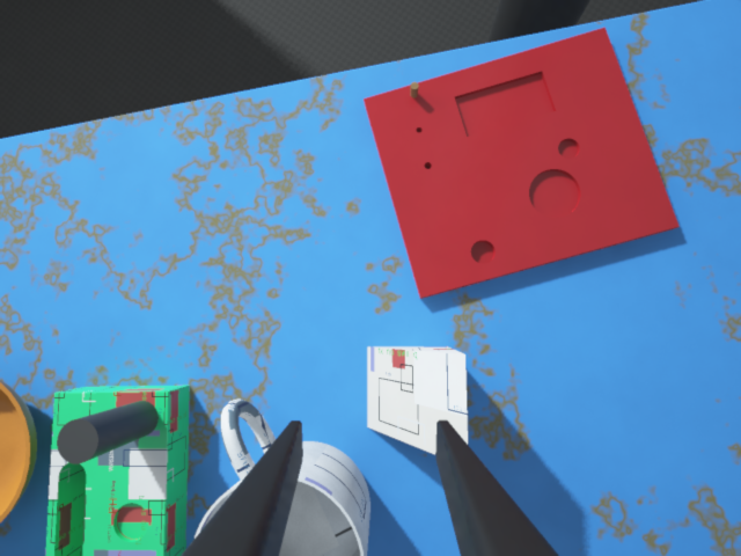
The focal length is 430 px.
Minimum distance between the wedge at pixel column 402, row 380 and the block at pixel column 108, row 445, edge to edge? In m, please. 0.125
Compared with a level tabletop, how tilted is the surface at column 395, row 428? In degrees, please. 56
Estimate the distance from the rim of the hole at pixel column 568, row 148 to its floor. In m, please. 0.004
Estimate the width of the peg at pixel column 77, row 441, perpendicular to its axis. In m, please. 0.022
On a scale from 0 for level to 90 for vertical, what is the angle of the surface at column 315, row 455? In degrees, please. 88
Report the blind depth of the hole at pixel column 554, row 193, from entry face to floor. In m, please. 0.004
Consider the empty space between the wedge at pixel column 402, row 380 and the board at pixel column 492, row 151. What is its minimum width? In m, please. 0.032
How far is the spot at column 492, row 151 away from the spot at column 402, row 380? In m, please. 0.167
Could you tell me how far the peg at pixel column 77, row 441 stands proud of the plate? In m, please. 0.055
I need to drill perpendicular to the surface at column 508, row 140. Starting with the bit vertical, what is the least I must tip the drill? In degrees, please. 0
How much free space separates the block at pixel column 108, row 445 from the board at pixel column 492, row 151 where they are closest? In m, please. 0.172
